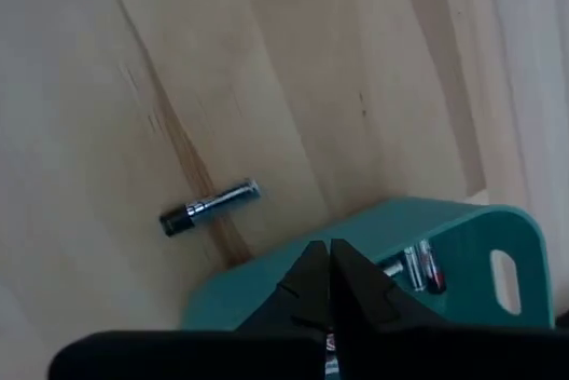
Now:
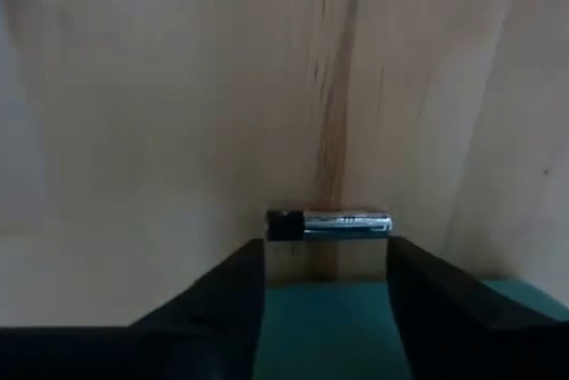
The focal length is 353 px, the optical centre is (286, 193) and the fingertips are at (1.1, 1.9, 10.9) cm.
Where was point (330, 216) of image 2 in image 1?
[208, 199]
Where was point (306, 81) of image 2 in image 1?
[147, 129]
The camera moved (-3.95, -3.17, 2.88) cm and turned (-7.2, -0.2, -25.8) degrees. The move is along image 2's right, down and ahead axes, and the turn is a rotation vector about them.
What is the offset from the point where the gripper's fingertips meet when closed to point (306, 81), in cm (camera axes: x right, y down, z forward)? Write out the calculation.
Match in image 1: (147, 129)
Lens distortion: small
Without the rotation = (147, 129) rotated by (7.2, 0.2, 25.8) degrees = (196, 26)
Shift in x = 196 - 306 = -110 px
Pixels from centre = 196 - 286 = -90 px
Depth = (focal length * move right - pixels from centre * move ahead) / shift = (353 * (-3.95) - (-90) * 2.88) / (-110) = (-1394.35 - (-259.2)) / (-110) = -1135.15 / (-110) = 10.3 cm
Right of the camera = (x - centre x) * depth / focal length = (306 - 286) * 10.3 / 353 = 0.6 cm
Down from the camera = (y - centre y) * depth / focal length = (81 - 193) * 10.3 / 353 = -3.3 cm
From the fingertips = (right, down, depth) - fingertips = (0.6, -3.3, 10.3) - (1.1, 1.9, 10.9) = (-0.5, -5.2, -0.6) cm
Is that point where the fingertips would close? no
